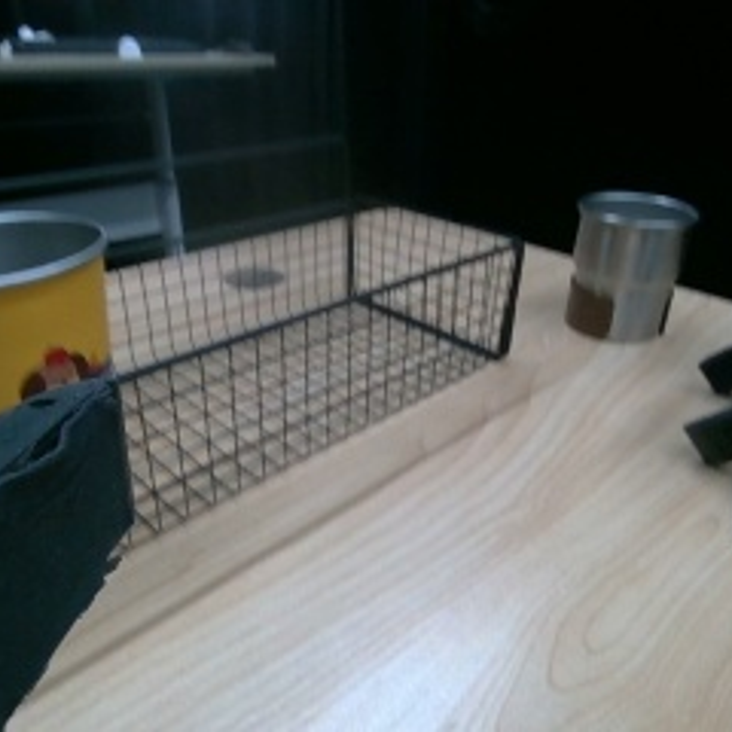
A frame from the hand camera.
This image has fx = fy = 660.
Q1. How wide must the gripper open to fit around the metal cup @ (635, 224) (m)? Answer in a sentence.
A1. The breadth of the metal cup @ (635, 224) is about 0.065 m.

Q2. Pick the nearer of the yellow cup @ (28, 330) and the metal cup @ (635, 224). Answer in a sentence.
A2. Weighing the yellow cup @ (28, 330) against the metal cup @ (635, 224) for camera distance, the nearer is the yellow cup.

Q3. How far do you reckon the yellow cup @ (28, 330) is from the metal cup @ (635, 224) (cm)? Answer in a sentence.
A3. The vector from the yellow cup @ (28, 330) to the metal cup @ (635, 224) has a length of 34.6 cm.

